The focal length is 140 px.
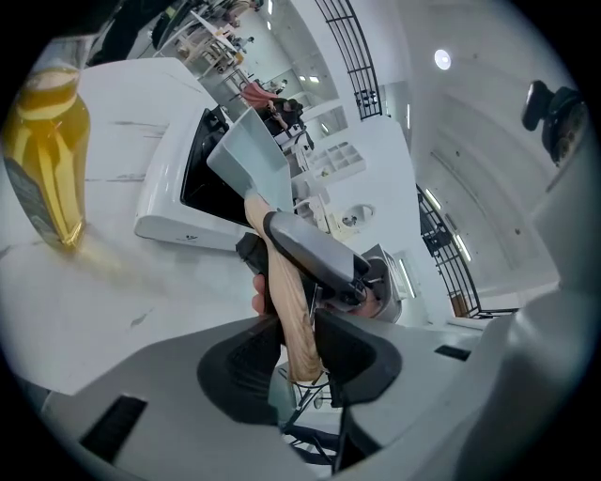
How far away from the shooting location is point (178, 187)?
0.12 meters

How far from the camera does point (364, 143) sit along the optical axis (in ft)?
9.42

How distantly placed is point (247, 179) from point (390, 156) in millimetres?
3547

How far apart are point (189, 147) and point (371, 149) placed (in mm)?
3706

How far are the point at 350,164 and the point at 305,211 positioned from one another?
1.43 metres

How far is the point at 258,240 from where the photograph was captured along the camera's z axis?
0.400ft

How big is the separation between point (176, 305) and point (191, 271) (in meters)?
0.06

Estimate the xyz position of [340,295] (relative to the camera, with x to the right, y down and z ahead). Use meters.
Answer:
(0.037, 0.051, 0.122)

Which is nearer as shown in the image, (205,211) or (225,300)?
(205,211)

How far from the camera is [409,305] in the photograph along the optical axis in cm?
317.1

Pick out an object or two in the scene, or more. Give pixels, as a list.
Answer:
- oil bottle [47,141]

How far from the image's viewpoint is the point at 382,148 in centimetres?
262.4

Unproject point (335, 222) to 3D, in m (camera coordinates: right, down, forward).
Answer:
(0.649, -0.323, 2.512)

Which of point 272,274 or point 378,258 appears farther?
point 378,258

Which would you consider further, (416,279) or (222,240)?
(416,279)

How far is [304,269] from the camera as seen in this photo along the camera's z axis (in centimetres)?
10.5

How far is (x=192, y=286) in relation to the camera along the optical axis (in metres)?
0.17

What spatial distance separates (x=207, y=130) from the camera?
180 mm
